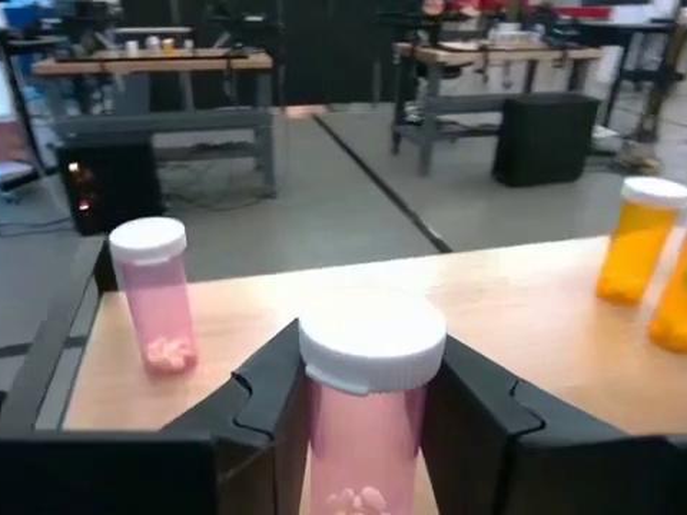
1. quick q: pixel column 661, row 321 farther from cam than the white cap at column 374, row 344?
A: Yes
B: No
A
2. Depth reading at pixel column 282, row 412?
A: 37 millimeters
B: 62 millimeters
B
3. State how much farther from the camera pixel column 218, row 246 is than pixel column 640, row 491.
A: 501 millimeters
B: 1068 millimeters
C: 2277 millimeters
C
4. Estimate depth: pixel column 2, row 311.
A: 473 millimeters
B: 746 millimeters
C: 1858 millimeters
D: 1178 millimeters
C
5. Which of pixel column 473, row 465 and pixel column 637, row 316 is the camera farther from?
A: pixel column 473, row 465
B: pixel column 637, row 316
B
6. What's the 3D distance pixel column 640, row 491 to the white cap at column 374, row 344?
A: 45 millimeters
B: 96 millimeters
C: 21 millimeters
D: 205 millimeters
A
